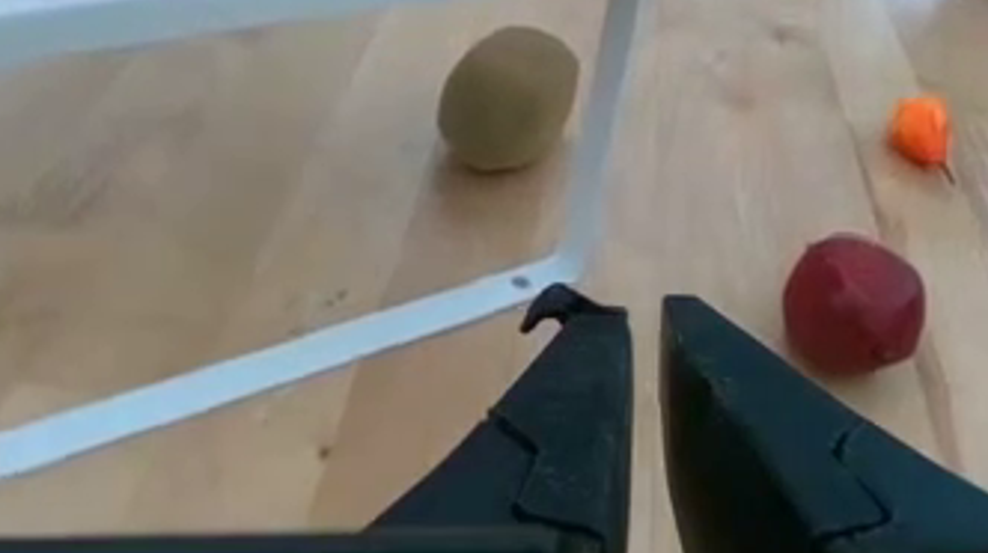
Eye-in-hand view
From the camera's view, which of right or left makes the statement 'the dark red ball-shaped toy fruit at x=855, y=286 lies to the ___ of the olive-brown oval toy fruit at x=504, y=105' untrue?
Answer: left
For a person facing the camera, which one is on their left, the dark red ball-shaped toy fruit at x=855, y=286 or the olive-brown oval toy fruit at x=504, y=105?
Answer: the dark red ball-shaped toy fruit
